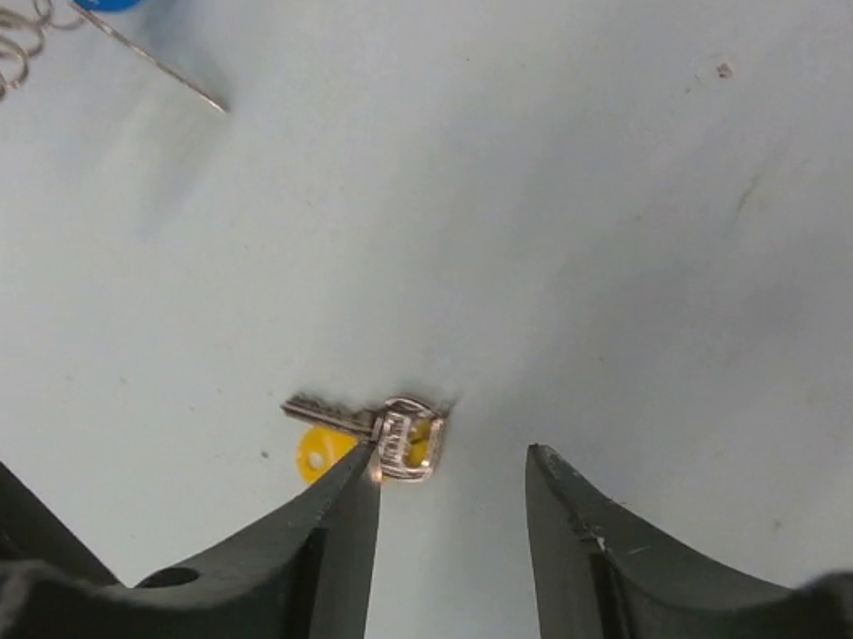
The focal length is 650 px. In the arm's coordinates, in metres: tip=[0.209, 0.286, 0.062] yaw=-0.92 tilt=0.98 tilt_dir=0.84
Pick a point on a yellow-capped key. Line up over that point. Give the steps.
Yellow-capped key: at (323, 445)
Spot straight below the gripper: (494, 453)
Offset right in the image ≈ -0.055 m
Offset up in the image ≈ 0.002 m
Image right, in the arm's axes = (cos(yaw), sin(yaw)) = (cos(-0.92), sin(-0.92)) = (0.606, -0.796)
Image up, in the arm's axes = (-sin(yaw), cos(yaw)) = (0.796, 0.606)
Move = offset right × image right + offset up × image up = -0.055 × (0.606, -0.796) + 0.002 × (0.796, 0.606) = (-0.032, 0.045) m
New position = tip + move = (0.209, 0.286) + (-0.032, 0.045) = (0.177, 0.331) m
Length of the move = √((-0.032)² + 0.045²) = 0.055 m
Lined up before moving (within 0.02 m)? 0.055 ≥ 0.02, so no
